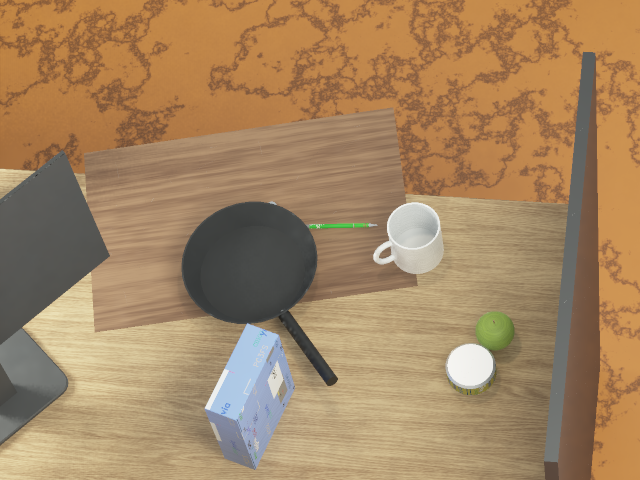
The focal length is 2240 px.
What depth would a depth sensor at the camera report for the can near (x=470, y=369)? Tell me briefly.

That's 3.78 meters.

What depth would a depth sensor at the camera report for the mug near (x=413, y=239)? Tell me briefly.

That's 3.94 meters.

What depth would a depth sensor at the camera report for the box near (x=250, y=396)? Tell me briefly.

That's 3.62 meters.

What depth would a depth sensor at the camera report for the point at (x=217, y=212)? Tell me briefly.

That's 3.97 meters.

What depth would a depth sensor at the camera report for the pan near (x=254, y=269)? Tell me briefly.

That's 3.95 meters.

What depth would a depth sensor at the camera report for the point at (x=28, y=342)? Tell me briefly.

That's 3.93 meters.

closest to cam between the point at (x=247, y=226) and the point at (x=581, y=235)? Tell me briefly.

The point at (x=581, y=235) is the nearer one.

